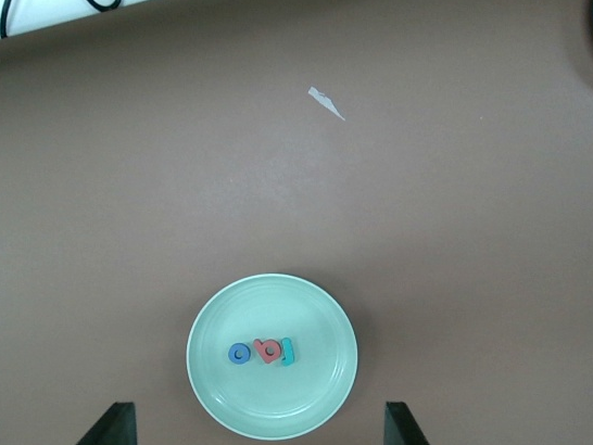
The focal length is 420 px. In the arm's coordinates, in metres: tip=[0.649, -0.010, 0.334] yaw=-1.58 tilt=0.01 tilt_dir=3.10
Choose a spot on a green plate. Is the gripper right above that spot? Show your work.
Green plate: pixel (280, 398)
Where the gripper would land: (279, 277)
Offset right in the image ~ -0.002 m
Offset up in the image ~ -0.151 m
Image right, in the arm's axes = (cos(yaw), sin(yaw)) = (cos(-1.58), sin(-1.58)) = (-0.009, -1.000)
Image up, in the arm's axes = (-sin(yaw), cos(yaw)) = (1.000, -0.009)
Move = offset right * image right + offset up * image up = -0.002 * (-0.009, -1.000) + (-0.151) * (1.000, -0.009) = (-0.151, 0.003) m
Target = tip + move = (0.649, -0.010) + (-0.151, 0.003) = (0.498, -0.007) m
Length of the move = sqrt((-0.151)**2 + 0.003**2) = 0.151 m
Lined up (within 0.02 m)? 0.151 >= 0.02, so no
